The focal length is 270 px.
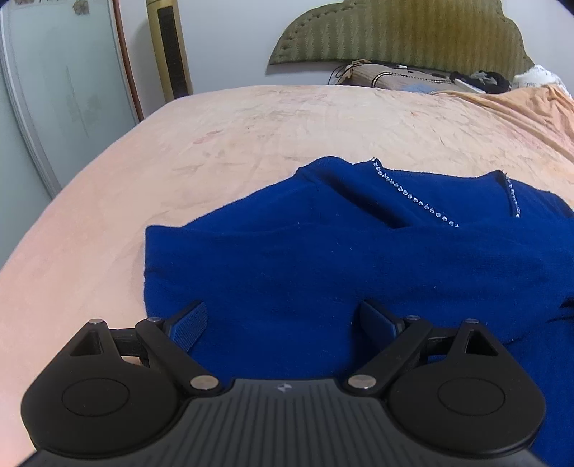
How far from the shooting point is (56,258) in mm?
201

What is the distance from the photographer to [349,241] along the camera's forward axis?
15.8 cm

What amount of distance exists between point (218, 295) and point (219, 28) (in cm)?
137.2

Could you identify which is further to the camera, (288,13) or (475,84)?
(288,13)

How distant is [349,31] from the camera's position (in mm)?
1012

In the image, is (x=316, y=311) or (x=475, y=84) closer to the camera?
(x=316, y=311)

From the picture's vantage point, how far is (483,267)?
0.142 meters

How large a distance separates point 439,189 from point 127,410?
292 millimetres

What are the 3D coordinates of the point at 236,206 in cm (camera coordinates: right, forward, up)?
(-4.1, 22.1, 2.7)

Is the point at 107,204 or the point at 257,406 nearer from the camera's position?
the point at 257,406

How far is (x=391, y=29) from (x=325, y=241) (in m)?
1.475

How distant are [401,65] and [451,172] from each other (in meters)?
1.278

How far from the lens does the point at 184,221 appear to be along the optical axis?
22.8cm

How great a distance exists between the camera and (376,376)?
6.1 centimetres

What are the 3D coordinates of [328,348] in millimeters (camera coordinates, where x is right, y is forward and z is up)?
(22, 127, -56)

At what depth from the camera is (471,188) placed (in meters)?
0.245

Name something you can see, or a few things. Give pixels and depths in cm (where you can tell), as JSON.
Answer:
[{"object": "olive quilted headboard", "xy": [401, 32], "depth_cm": 100.1}, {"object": "frosted glass door", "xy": [53, 93]}, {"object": "bed", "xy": [323, 119], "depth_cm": 39.2}, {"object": "blue sweater", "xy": [358, 259], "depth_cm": 15.1}, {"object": "patterned pillow", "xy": [390, 77], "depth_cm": 84.5}]

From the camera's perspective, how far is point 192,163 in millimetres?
306
